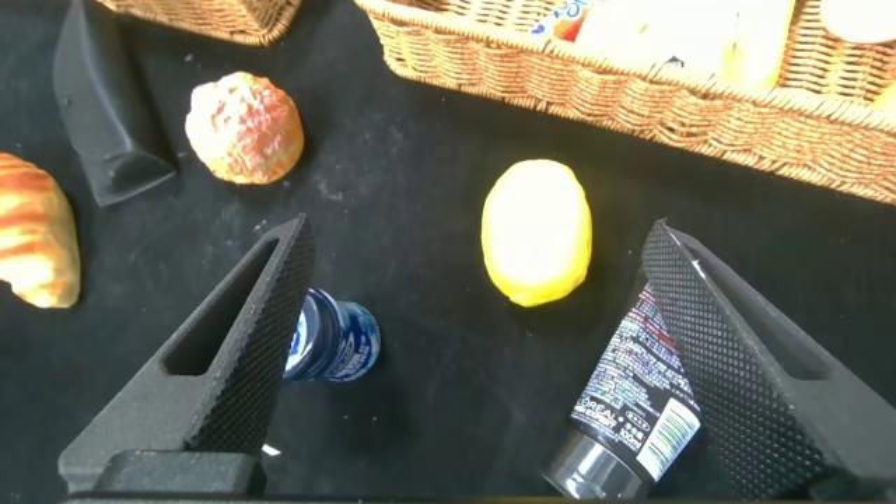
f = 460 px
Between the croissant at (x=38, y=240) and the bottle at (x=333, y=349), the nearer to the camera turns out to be the bottle.
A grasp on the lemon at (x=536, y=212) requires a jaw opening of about 5.6 centimetres.
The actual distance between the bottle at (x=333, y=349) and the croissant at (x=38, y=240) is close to 27.4 centimetres.
